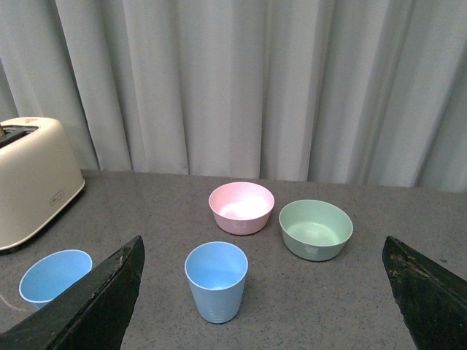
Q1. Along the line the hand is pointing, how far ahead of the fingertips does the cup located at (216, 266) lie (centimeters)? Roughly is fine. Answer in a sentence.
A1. The gripper's remaining advance to be level with the cup located at (216, 266) is 21 cm.

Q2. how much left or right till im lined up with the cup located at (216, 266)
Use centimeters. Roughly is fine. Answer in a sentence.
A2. Centering the tool tip on the cup located at (216, 266) calls for a sideways translation of 3 cm left.

